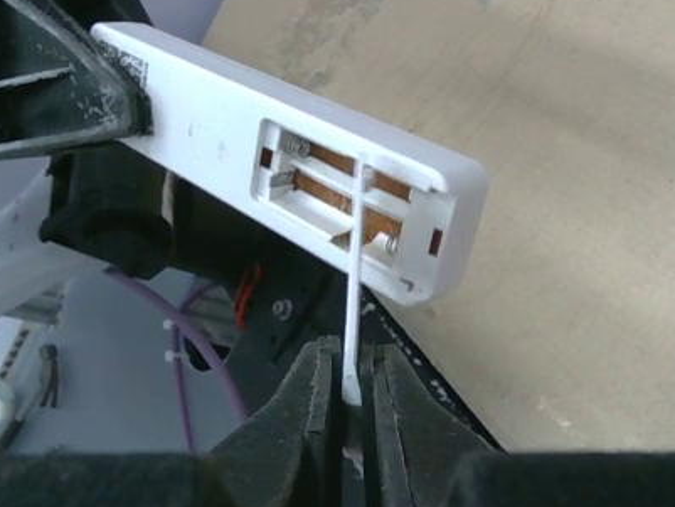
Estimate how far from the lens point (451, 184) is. Approximately 160 millimeters
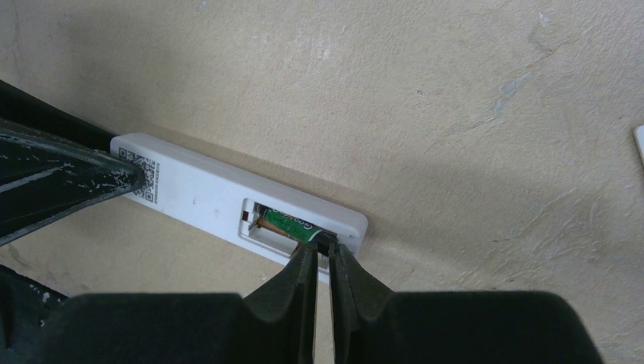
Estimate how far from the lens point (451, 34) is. Approximately 138 millimeters
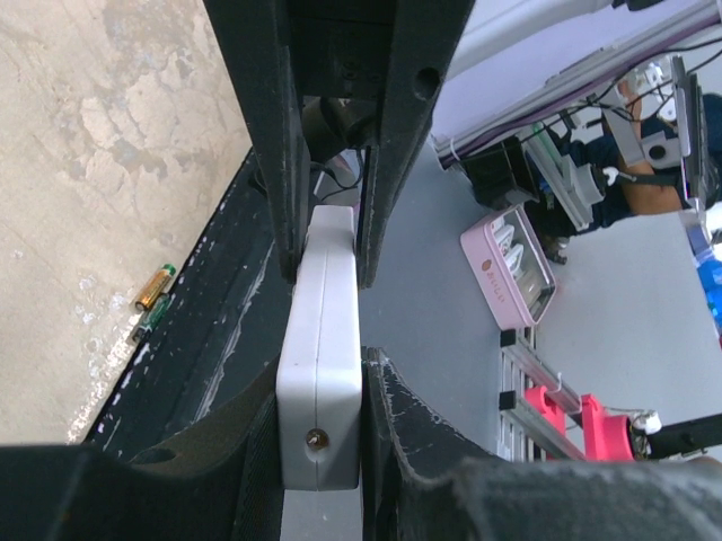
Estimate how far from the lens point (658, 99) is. Approximately 769 millimeters
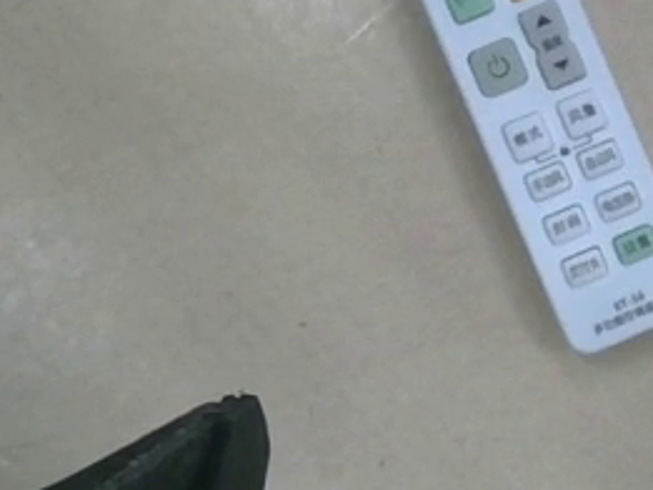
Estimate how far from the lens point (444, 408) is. Approximately 278 millimeters
